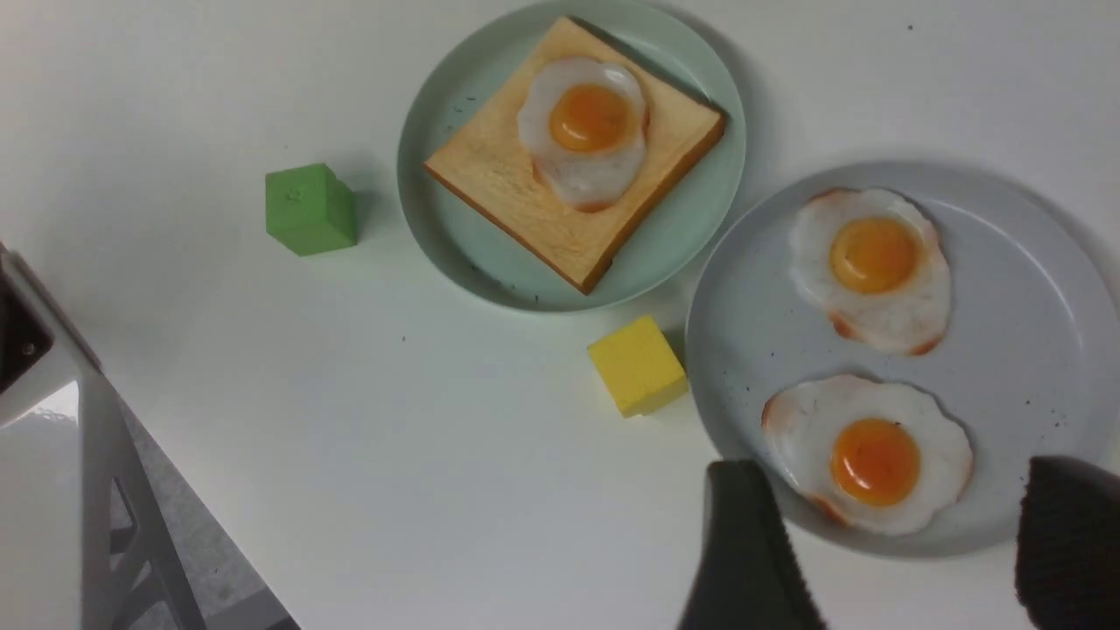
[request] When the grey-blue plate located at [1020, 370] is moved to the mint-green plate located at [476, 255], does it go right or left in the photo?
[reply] Left.
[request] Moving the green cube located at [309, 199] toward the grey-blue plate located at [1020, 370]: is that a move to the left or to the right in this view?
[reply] Right.
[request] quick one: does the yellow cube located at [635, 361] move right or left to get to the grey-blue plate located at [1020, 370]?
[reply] Right.
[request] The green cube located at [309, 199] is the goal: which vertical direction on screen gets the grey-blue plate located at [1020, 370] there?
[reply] Up.
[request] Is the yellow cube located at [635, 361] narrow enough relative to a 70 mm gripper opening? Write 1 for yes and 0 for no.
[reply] 1
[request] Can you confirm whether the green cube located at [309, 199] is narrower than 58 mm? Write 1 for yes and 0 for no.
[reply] 1
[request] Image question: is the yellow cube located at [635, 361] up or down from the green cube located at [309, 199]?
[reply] Down.
